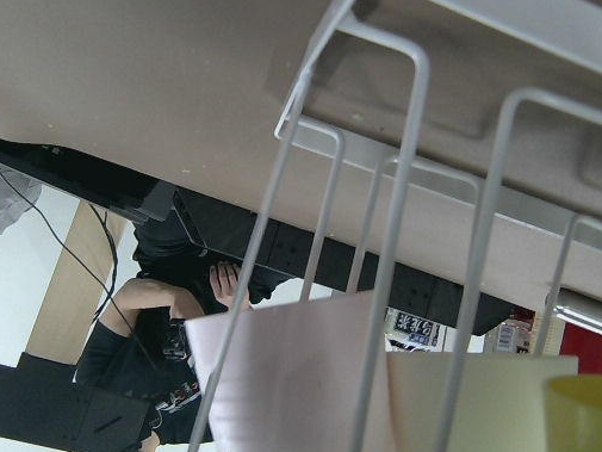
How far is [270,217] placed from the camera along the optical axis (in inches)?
21.48

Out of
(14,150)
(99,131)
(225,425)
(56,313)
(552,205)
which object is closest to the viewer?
(225,425)

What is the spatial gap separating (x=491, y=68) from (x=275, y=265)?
409mm

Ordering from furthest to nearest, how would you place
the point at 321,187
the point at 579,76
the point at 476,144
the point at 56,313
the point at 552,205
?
the point at 56,313, the point at 321,187, the point at 552,205, the point at 476,144, the point at 579,76

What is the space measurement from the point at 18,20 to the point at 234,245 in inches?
12.99

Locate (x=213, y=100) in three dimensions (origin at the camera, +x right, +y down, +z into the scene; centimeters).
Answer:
(-4.1, -5.9, 26.2)

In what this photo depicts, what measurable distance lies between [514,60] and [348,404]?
0.393 feet

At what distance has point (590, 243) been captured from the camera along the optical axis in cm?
25.8

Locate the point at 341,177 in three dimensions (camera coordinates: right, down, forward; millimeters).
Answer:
(24, -29, 326)

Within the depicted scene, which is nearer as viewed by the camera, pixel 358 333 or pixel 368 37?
pixel 368 37

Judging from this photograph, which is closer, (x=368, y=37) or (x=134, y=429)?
(x=368, y=37)

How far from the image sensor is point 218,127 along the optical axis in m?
0.301

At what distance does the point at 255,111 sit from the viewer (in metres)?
0.260

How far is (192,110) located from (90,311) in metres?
0.869

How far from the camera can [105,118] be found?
1.171 ft

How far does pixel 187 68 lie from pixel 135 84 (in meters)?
0.052

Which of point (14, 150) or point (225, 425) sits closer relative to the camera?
point (225, 425)

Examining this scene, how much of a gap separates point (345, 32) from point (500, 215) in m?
0.133

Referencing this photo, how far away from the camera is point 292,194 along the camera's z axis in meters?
0.414

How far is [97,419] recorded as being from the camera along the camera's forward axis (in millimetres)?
1046

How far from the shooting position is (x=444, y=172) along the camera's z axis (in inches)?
9.94

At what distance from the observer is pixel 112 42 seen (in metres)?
0.228

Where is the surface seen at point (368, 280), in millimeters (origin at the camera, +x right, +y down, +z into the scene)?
(71, 58, 583)
